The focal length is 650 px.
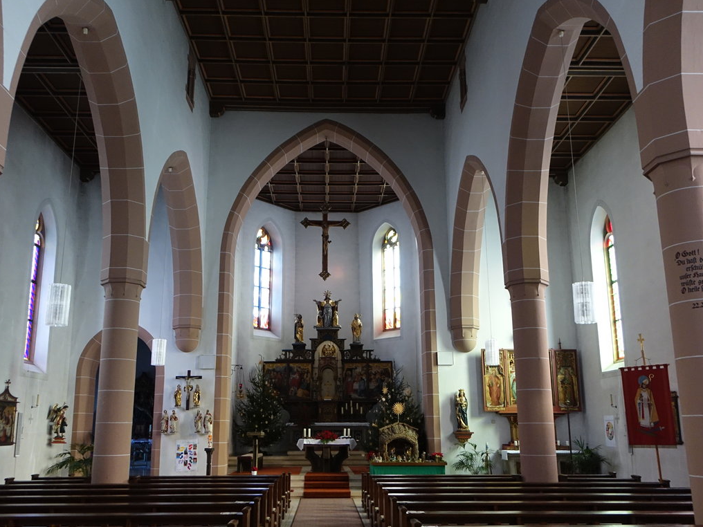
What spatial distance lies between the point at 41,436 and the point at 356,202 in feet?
41.1

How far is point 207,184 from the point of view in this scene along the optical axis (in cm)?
1559

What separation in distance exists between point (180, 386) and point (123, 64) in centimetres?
791

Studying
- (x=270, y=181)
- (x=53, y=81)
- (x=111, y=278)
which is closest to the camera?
(x=111, y=278)

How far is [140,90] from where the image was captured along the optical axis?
32.9ft

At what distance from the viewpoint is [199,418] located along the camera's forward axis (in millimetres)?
14569

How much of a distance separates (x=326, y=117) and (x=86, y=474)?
10209mm

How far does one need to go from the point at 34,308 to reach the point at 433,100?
34.6 ft

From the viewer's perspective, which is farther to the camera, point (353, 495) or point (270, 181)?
point (270, 181)

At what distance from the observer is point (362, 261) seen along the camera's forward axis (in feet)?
76.8

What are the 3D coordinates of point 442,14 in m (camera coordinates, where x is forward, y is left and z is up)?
(12.58, -1.73, 4.74)

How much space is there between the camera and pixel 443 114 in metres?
16.1

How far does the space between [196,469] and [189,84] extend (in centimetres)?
837

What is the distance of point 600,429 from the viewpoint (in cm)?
1511

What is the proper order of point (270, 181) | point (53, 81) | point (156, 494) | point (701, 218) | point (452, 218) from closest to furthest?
point (701, 218) < point (156, 494) < point (53, 81) < point (452, 218) < point (270, 181)

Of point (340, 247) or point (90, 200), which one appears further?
point (340, 247)

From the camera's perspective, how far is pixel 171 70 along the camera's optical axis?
11953 millimetres

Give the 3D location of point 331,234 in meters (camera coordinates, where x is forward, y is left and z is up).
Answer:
(23.69, 0.72, 1.07)

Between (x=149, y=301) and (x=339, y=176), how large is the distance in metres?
7.03

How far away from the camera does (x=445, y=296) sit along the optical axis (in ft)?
50.9

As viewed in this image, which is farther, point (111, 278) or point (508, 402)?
point (508, 402)

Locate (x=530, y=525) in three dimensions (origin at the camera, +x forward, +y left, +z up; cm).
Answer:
(430, -119, -175)

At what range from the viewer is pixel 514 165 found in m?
10.3
